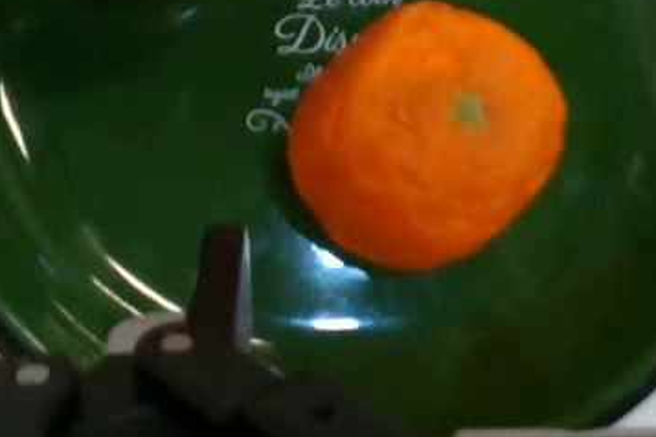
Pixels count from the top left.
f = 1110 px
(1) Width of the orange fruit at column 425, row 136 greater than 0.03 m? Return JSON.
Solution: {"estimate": true}
